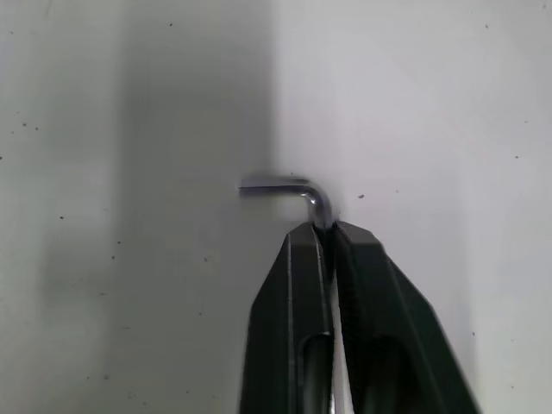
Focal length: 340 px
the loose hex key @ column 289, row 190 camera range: 104 millimetres
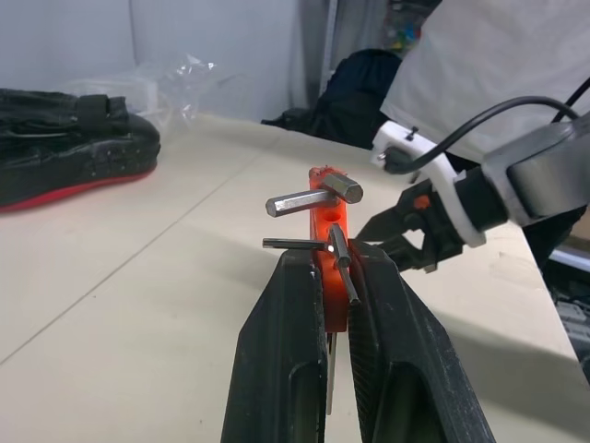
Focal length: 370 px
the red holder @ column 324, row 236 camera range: 95 millimetres
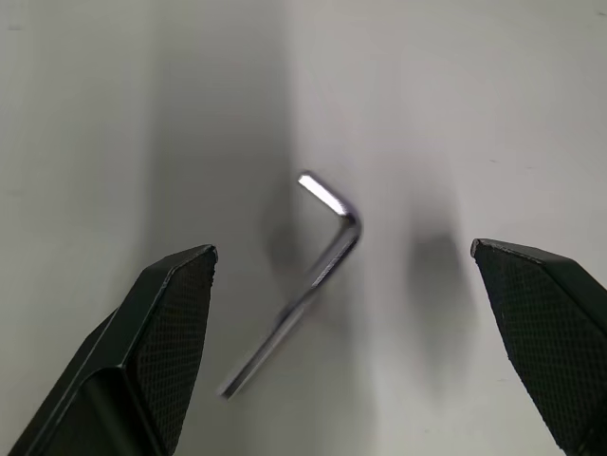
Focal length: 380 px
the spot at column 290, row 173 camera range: 125 millimetres
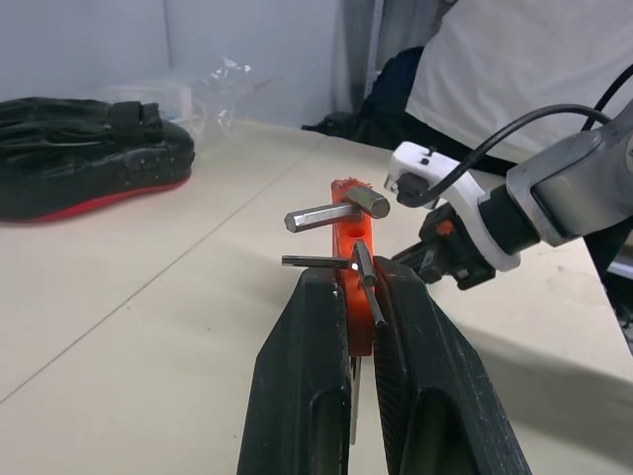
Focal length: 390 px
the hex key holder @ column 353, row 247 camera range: 96 millimetres
